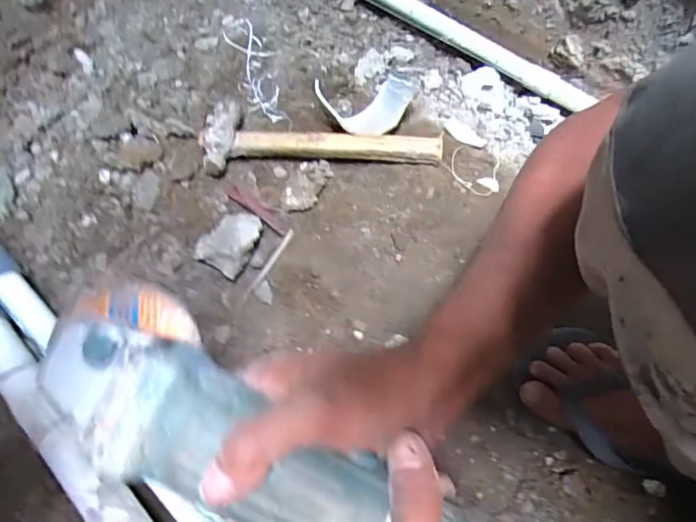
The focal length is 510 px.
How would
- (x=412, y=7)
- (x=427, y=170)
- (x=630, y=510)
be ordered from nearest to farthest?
(x=630, y=510)
(x=427, y=170)
(x=412, y=7)

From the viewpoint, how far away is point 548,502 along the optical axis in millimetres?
473

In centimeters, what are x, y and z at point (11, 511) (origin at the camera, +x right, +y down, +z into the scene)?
(-34.3, 25.5, 51.8)

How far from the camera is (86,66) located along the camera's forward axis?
30.86 inches

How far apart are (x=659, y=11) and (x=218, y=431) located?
24.98 inches

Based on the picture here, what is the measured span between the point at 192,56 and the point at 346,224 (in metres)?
0.385

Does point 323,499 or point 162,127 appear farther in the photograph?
point 162,127

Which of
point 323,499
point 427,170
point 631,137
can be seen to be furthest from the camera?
point 427,170

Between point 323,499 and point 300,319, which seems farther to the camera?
point 300,319

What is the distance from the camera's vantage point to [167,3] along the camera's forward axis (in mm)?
842

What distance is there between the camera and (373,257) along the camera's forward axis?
0.618 metres

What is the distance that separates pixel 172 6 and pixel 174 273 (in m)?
0.498

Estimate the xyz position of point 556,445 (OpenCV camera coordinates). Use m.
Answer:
(0.221, 0.195, 0.538)

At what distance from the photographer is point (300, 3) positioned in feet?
2.794

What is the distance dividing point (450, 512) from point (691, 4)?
58.0 centimetres

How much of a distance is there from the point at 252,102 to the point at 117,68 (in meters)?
0.217

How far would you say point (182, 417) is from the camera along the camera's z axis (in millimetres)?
249

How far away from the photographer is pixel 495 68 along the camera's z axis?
713mm

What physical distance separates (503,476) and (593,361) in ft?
0.499

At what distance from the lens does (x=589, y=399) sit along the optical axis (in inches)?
20.14

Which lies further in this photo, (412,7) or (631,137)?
(412,7)

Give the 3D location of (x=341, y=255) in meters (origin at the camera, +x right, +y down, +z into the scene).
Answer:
(-0.008, -0.007, 0.622)

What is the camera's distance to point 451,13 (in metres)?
0.768
